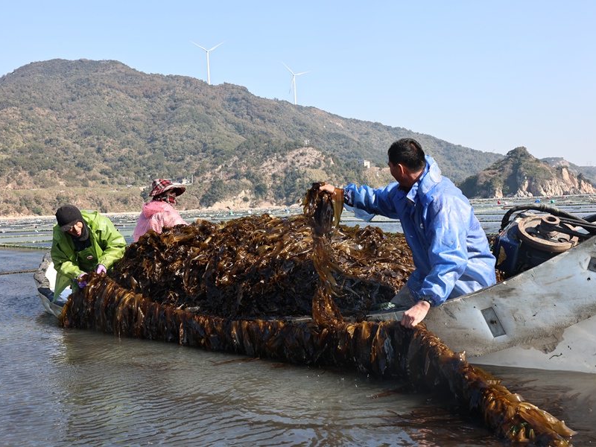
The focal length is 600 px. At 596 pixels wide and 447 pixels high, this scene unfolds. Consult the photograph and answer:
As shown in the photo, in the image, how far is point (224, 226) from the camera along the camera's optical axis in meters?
7.71

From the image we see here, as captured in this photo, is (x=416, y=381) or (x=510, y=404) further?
(x=416, y=381)

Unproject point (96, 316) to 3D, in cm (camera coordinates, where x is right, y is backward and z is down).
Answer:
(-254, -761, 118)

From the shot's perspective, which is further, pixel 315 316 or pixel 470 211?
pixel 315 316

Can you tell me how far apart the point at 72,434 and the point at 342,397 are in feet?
6.56

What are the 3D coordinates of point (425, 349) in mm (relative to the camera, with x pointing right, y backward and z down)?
(935, -4424, 919)

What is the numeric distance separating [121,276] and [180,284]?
42.3 inches

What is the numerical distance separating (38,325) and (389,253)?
16.9 feet

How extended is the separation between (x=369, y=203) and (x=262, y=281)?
1.60m

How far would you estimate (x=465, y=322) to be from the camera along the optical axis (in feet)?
15.1

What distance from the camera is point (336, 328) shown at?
523 centimetres

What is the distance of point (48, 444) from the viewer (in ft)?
13.6

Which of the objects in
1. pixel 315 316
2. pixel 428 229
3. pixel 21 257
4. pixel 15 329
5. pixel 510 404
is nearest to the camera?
pixel 510 404

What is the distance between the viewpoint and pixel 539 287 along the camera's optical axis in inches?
171

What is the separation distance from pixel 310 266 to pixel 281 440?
2.48m

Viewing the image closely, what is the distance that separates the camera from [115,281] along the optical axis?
7.58 m

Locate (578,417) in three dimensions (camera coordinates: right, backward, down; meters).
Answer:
(1.89, -4.07, 1.31)

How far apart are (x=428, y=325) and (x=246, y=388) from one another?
5.27ft

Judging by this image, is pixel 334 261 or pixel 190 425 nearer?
pixel 190 425

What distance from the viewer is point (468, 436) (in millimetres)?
3829

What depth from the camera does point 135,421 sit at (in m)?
4.48

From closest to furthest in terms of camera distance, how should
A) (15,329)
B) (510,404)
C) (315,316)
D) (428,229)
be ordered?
(510,404), (428,229), (315,316), (15,329)

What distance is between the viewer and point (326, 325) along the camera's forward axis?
5.33m
